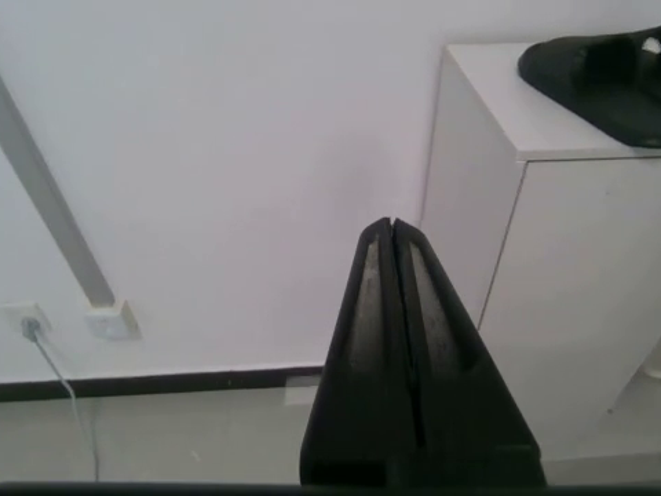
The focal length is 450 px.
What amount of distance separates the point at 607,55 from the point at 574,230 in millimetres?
194

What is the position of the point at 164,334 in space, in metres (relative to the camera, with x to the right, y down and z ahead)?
(-0.344, 0.179, 0.954)

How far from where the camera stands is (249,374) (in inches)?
41.22

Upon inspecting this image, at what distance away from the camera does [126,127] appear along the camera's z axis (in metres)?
0.65

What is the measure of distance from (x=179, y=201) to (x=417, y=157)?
386 millimetres

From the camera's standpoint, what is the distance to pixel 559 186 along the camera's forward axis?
375 millimetres

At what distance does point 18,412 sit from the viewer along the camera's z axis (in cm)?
107.6

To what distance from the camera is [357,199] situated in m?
0.74

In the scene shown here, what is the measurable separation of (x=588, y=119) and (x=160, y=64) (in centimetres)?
51.1

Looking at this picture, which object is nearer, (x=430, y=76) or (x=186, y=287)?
(x=430, y=76)

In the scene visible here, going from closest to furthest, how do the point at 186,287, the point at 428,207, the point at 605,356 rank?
1. the point at 605,356
2. the point at 428,207
3. the point at 186,287

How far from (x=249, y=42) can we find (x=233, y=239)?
330 mm

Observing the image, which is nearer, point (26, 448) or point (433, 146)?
point (433, 146)

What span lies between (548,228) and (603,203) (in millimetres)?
51

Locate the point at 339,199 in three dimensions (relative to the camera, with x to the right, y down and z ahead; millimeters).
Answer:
(16, -81, 743)

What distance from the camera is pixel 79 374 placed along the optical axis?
103.5 cm

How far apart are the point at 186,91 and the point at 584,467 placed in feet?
3.39

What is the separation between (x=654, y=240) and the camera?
42.6 centimetres

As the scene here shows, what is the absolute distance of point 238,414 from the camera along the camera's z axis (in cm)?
104.9

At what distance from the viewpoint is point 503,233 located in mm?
412

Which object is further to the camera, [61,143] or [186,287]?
[186,287]

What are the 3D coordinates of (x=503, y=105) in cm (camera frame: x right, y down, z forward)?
(17.0, -14.0, 43.4)

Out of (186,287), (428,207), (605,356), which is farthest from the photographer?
(186,287)
